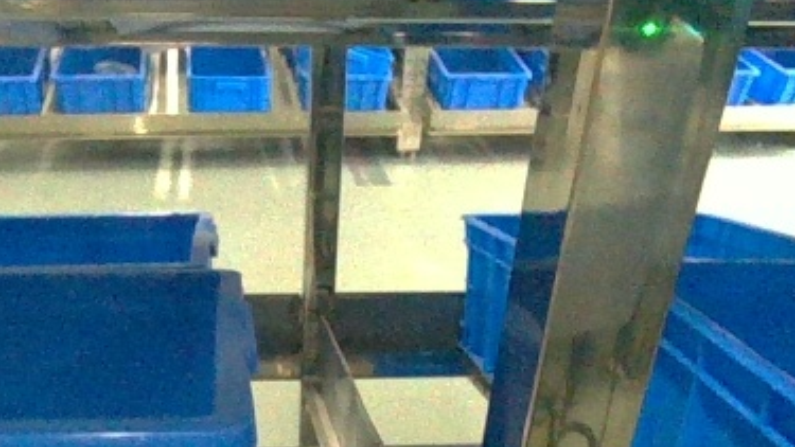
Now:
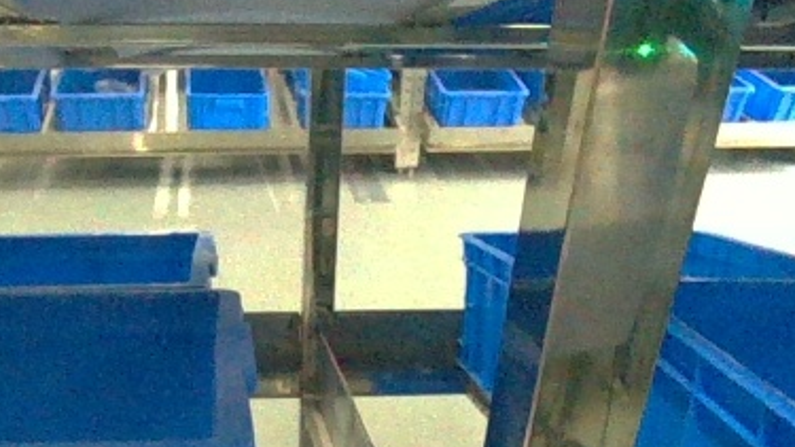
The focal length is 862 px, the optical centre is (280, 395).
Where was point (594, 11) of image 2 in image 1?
out of view
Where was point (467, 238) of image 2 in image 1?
[469, 220]
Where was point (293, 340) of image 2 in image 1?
[294, 322]
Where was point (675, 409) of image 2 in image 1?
[677, 390]
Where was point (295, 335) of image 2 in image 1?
[296, 318]
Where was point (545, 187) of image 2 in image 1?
[548, 169]
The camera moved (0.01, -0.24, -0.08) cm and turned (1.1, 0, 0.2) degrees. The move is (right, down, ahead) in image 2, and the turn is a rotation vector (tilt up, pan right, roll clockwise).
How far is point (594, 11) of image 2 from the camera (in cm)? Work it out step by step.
In image 1: out of view, so can't triangulate
Estimated depth ≈ 21.9 cm
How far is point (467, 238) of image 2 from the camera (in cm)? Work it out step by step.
In image 1: (469, 220)
Lens distortion: small
Without the rotation = (469, 220) rotated by (-1.1, 0, -0.2) degrees = (468, 237)
Disparity in x = 468 − 467 = 1 px, too small to triangulate
Estimated depth ≈ 104.9 cm
